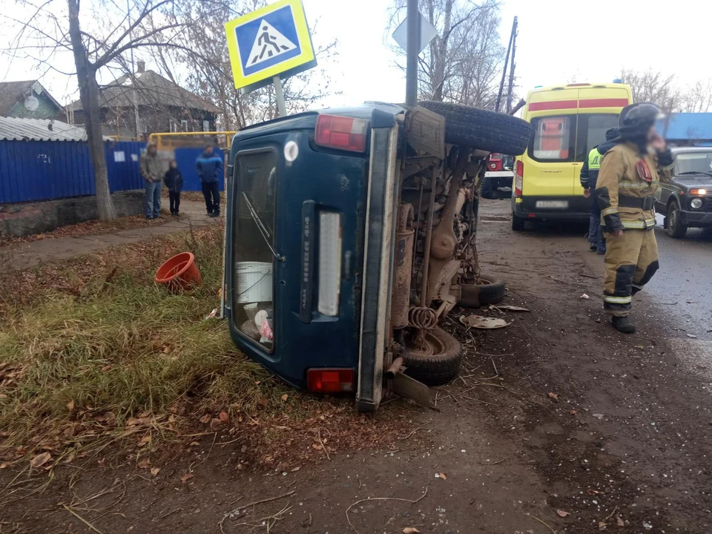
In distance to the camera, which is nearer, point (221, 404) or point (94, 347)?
point (221, 404)

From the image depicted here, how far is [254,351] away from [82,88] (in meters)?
9.00

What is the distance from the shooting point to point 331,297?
2971mm

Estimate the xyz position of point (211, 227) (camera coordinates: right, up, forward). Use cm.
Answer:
(-208, 57, 786)

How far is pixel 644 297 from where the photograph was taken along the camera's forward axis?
5613mm

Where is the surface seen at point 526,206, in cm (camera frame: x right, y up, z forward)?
(316, 112, 1009)

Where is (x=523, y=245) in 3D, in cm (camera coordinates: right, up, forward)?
(281, 35, 913)

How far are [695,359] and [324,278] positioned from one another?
9.33 feet

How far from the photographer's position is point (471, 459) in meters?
2.78

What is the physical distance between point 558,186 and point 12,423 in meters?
8.99

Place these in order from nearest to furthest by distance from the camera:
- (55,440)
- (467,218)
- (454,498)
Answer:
(454,498), (55,440), (467,218)

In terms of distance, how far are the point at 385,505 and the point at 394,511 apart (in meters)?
0.06

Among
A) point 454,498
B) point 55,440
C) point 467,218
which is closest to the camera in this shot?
point 454,498

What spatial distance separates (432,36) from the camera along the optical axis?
14.9 ft

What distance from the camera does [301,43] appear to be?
434 centimetres

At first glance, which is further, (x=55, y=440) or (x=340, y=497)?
(x=55, y=440)

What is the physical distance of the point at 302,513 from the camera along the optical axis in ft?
8.00

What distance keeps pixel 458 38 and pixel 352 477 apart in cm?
2074

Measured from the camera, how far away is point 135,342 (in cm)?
411

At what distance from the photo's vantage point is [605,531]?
2266mm

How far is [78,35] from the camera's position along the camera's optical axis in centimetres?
975

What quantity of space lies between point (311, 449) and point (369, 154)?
62.0 inches

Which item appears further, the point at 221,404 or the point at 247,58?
the point at 247,58
